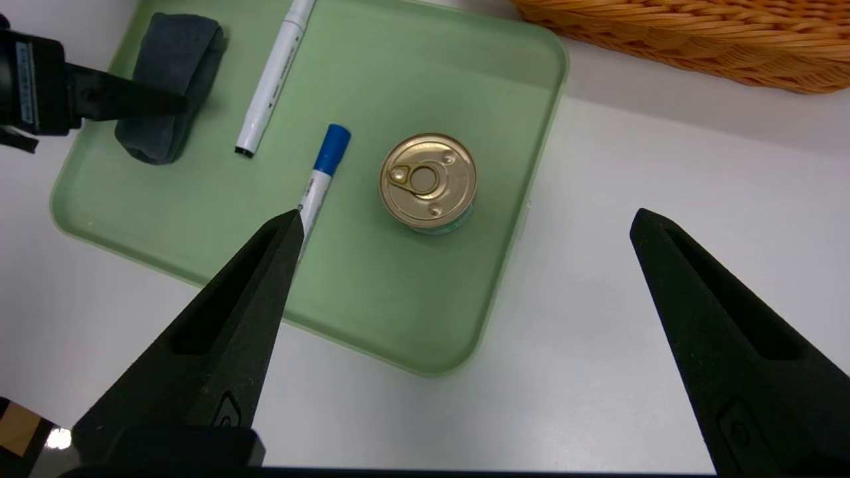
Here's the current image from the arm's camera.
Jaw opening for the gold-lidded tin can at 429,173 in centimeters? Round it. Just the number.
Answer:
7
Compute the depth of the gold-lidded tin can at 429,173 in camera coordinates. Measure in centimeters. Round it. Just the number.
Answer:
29
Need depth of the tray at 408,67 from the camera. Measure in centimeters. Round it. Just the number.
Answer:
34
